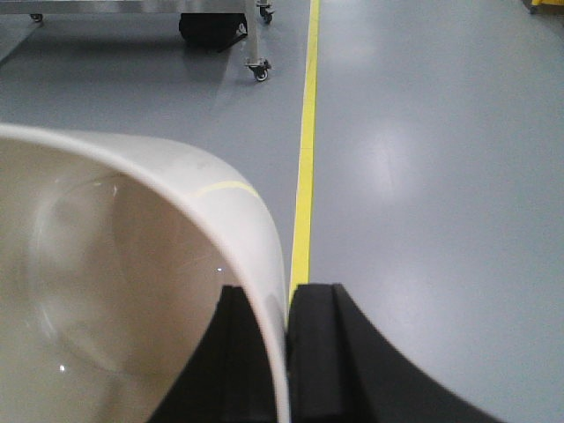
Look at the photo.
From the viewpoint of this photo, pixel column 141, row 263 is 0.18 m away.
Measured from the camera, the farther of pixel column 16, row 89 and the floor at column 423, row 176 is pixel column 16, row 89.
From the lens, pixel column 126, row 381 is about 0.18 m away.
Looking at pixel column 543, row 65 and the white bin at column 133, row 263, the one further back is pixel column 543, row 65.
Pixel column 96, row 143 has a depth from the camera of 0.10 m.
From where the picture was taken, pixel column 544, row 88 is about 2.01 m away.
